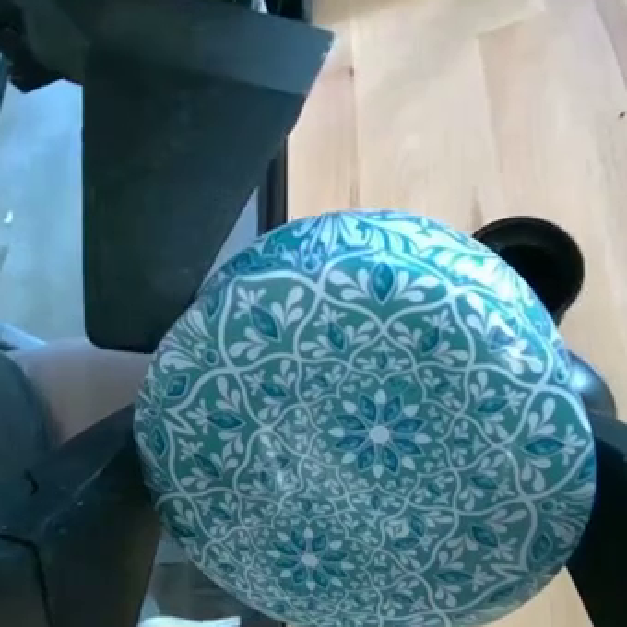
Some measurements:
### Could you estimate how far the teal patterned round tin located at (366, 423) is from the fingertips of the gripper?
around 30 millimetres

